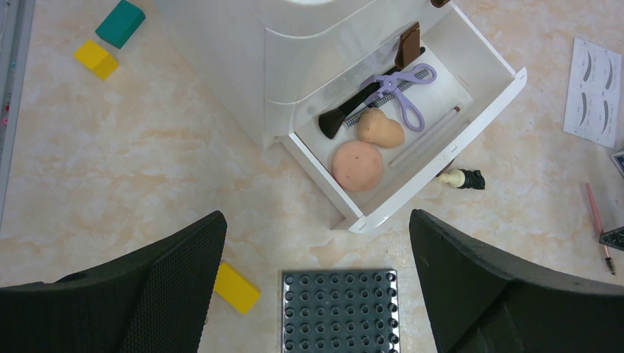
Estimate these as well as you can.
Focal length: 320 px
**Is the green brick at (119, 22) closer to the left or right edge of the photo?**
left

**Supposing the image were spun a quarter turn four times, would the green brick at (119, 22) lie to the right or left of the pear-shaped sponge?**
left

